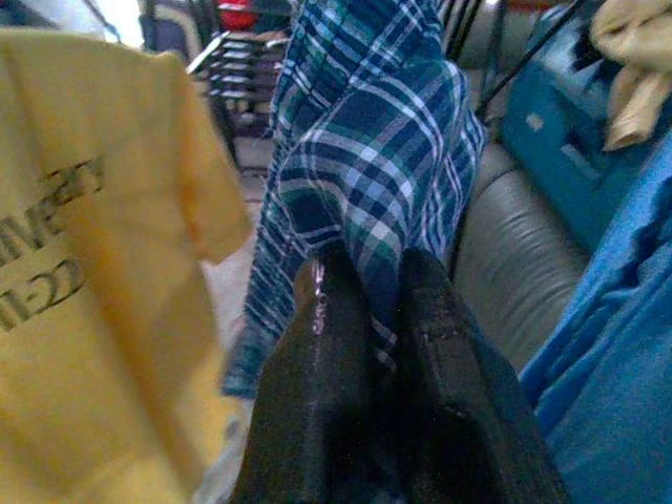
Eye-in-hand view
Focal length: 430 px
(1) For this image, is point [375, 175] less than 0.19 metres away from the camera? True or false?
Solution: true
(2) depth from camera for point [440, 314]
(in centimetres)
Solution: Close to 6.6 centimetres.
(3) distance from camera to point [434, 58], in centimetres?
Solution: 10.1 centimetres.
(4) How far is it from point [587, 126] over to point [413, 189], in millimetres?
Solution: Around 702 millimetres.
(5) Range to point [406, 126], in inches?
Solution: The camera is 3.4 inches from point [406, 126].
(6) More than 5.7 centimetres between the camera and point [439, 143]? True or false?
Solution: true
